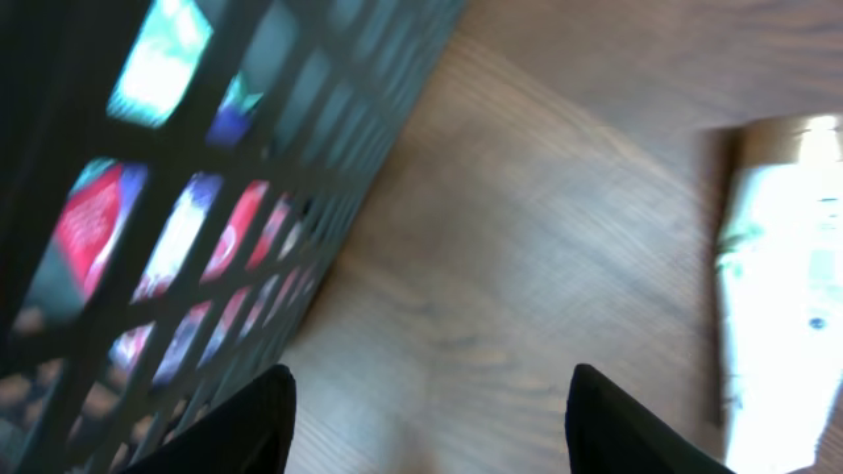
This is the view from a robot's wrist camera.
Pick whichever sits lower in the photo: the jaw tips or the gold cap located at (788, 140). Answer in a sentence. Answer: The jaw tips are lower in the photo.
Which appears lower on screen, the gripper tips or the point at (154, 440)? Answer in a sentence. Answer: In the photo, the point at (154, 440) appears lower than the gripper tips.
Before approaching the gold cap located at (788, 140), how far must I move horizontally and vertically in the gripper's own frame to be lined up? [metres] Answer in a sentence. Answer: The in-plane displacement from the gripper axis to the gold cap located at (788, 140) amounts to 0.191 m to the right and 0.021 m up.
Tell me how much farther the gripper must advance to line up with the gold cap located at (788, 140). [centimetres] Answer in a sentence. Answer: The remaining forward travel before the fingers are even with the gold cap located at (788, 140) is 15.0 cm.
